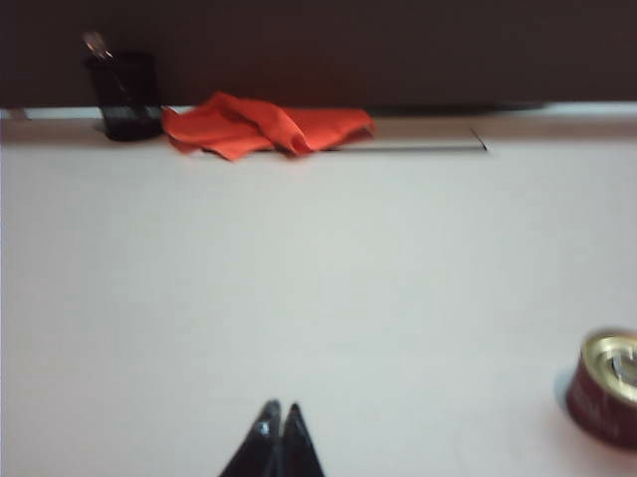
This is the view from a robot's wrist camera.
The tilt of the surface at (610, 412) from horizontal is 87°.
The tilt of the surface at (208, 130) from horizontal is 3°.
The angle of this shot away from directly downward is 57°.
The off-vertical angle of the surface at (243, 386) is 90°.
